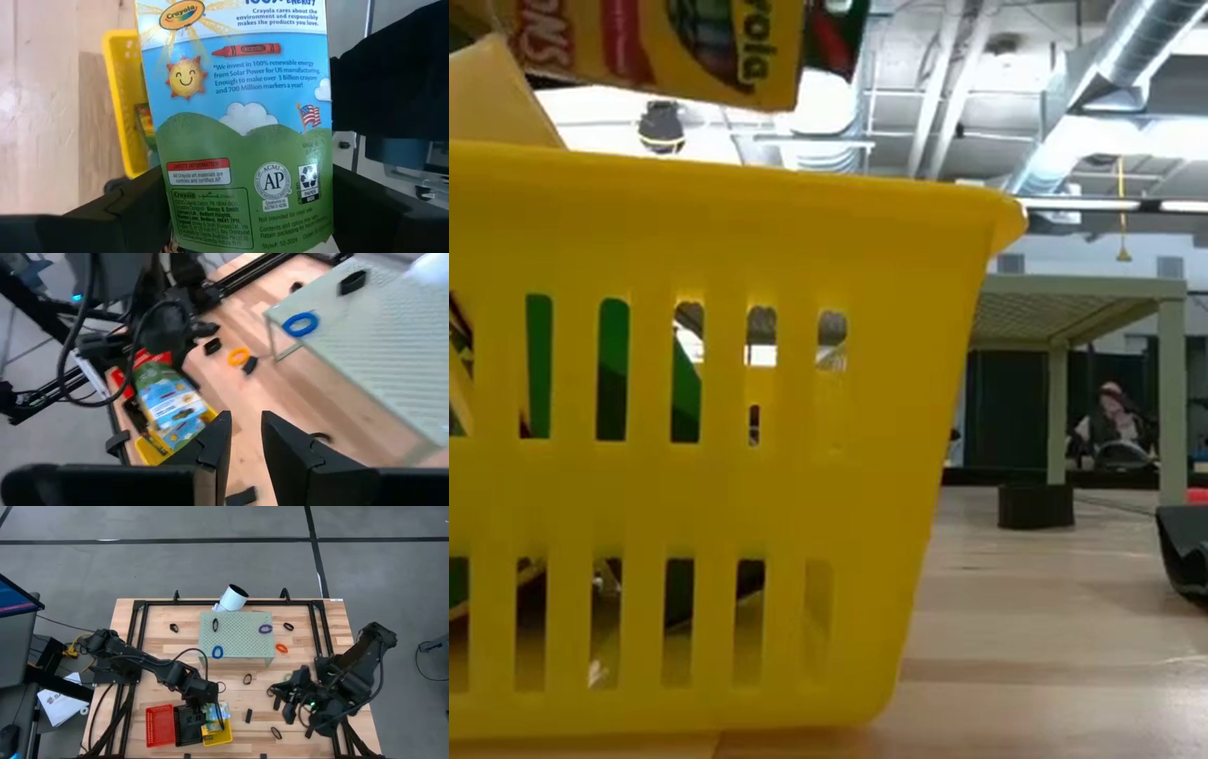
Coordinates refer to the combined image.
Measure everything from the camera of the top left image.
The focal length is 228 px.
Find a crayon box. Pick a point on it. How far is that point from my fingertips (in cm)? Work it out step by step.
Where the fingertips would meet: at (247, 168), depth ≈ 11.0 cm
Crayon box: at (238, 120), depth ≈ 7.5 cm
Forward = object depth − fingertip depth = 7.5 − 11.0 = -3.5 cm
Right of the fingertips ≈ -0.6 cm
Down from the fingertips ≈ -2.2 cm
Total distance = √(forward² + right² + down²) = √((-3.5)² + (-0.6)² + (-2.2)²) = 4.2 cm
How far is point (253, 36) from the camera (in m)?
0.08
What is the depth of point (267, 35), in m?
0.08
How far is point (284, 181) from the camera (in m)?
0.07
